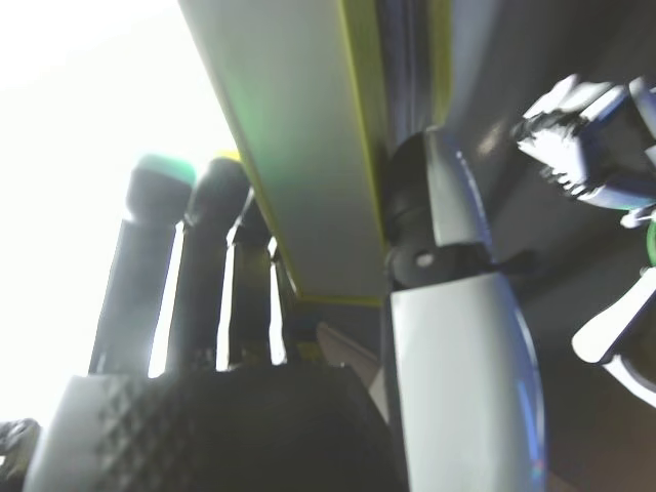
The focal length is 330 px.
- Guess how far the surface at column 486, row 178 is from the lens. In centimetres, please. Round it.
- ~58 centimetres
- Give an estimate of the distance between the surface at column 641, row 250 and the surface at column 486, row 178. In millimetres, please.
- ~254 millimetres
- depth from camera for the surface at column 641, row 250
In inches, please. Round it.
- ~18 inches
